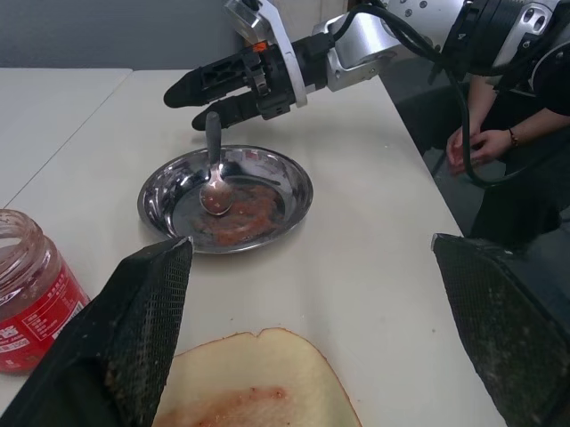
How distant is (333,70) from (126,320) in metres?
0.28

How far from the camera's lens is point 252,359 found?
0.654 feet

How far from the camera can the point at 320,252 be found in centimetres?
26.6

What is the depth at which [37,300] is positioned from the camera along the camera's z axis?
0.18 m

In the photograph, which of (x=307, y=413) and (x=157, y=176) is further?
(x=157, y=176)

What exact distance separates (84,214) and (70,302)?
124mm

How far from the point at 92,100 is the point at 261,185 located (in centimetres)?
31.8

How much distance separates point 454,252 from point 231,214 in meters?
0.22

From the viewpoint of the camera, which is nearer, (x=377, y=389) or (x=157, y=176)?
(x=377, y=389)

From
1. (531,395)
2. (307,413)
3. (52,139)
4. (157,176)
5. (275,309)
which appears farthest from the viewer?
(52,139)

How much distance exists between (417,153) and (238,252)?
0.764ft

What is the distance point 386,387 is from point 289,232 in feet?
0.43

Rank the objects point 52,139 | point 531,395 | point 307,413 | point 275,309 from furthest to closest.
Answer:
1. point 52,139
2. point 275,309
3. point 307,413
4. point 531,395

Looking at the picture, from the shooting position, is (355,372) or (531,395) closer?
(531,395)

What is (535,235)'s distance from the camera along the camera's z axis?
918 mm

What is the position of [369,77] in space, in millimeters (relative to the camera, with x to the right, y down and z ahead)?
(76, -126, 317)

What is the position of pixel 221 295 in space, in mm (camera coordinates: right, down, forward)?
(-42, 52, 237)

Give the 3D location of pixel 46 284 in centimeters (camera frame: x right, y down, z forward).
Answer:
(-12.1, 3.4, 17.9)

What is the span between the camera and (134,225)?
29.0 cm

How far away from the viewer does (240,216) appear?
0.29 meters

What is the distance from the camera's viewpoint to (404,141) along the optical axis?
0.39 metres

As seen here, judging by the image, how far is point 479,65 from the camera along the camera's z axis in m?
0.27

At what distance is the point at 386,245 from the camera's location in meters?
0.27
